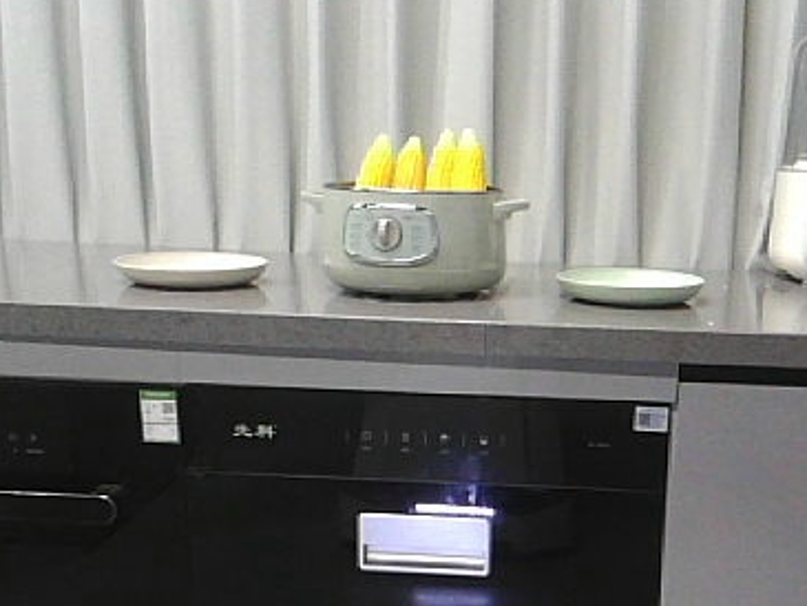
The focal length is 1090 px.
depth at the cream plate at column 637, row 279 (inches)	58.7
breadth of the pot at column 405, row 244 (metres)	0.123
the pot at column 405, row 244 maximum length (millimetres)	236
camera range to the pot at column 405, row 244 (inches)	52.5
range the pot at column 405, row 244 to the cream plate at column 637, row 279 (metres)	0.336
